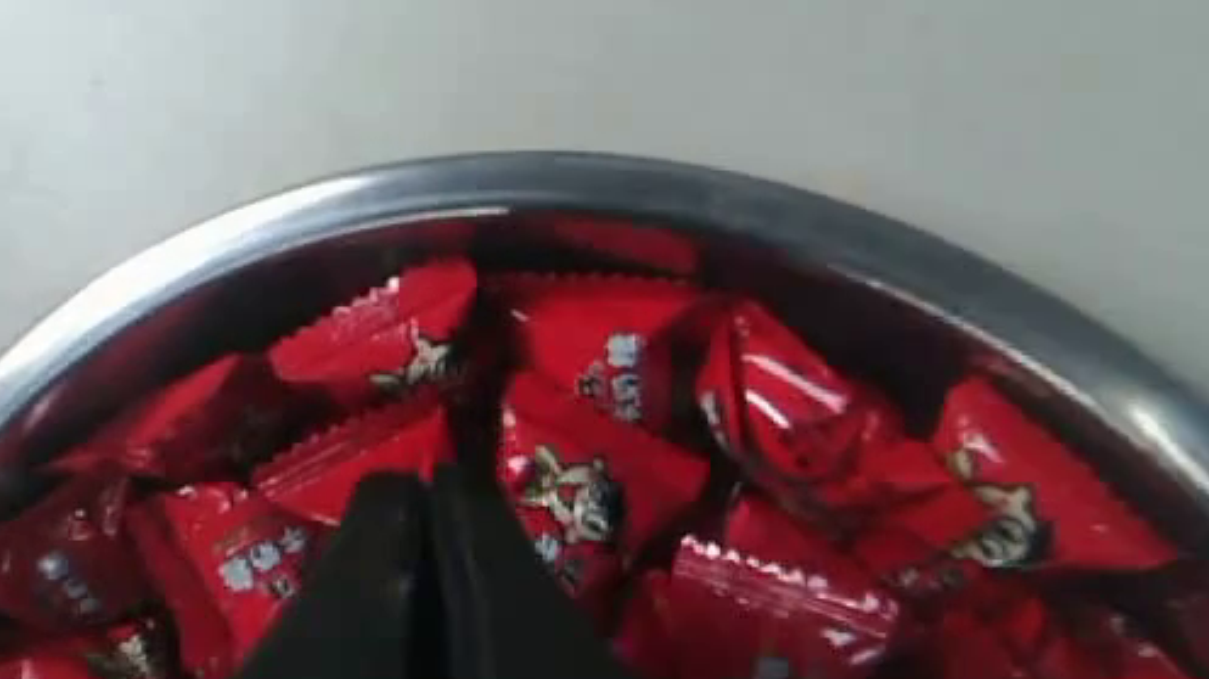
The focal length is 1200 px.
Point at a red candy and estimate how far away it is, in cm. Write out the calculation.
Pixel: (385, 341)
Opposite edges: (282, 379), (471, 308)
Apparent size = sqrt((471 - 282)^2 + (379 - 308)^2) = 202 px
Physical size: about 2.8 cm
Depth = focal length * physical size / apparent size = 1200 * 2.8 / 202 = 16.6 cm
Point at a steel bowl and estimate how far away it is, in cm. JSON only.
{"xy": [901, 305], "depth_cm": 14.2}
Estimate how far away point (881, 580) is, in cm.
16.3
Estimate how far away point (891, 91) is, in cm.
17.7
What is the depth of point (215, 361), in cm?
17.8
